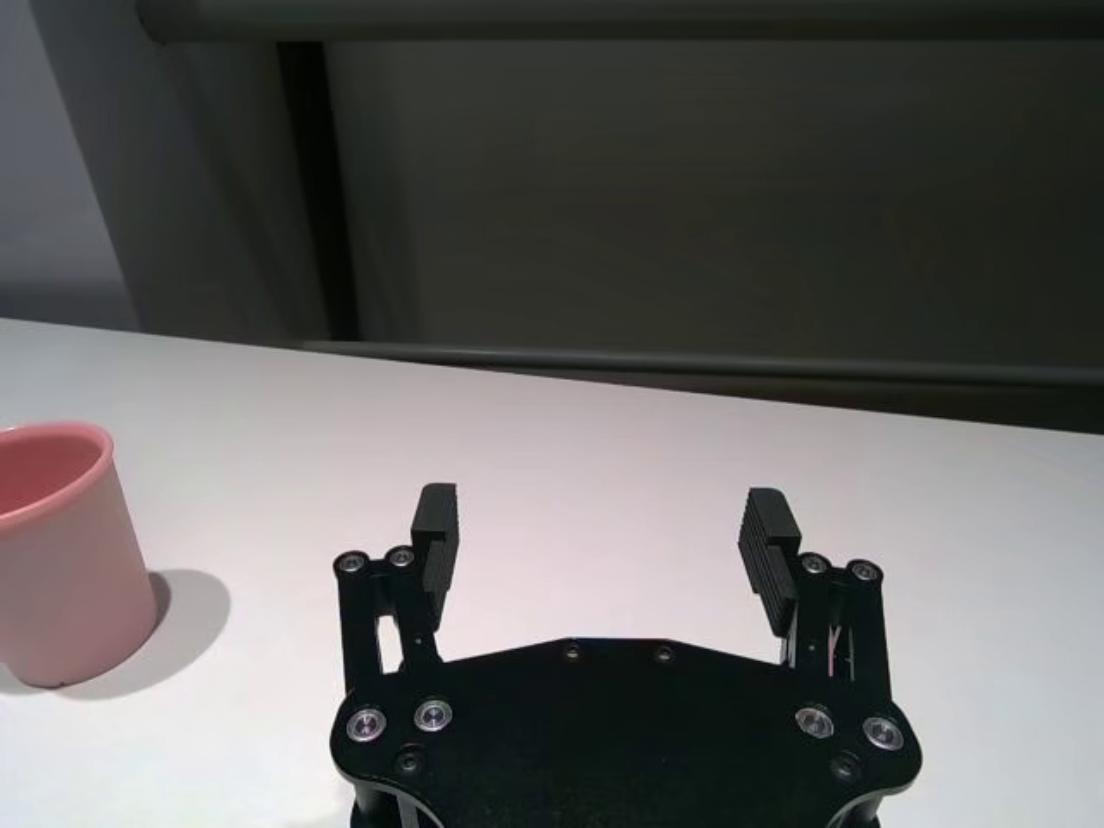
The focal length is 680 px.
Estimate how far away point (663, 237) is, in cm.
87.2
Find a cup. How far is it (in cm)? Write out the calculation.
Position in the image: (78, 608)
Edges: (77, 423), (77, 682)
Size in the image = 682 - 423 = 259 px
True size: about 9.8 cm
Distance = focal length * true size / size in the image = 680 * 9.8 / 259 = 25.7 cm
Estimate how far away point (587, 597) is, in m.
0.297
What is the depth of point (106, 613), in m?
0.253
